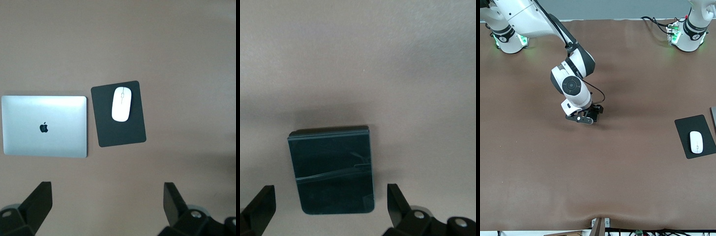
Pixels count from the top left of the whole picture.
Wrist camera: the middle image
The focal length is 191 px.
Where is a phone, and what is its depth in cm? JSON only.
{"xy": [331, 169], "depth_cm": 16.4}
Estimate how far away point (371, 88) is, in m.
0.16
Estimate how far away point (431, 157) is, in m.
0.17
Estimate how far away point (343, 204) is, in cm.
17.3
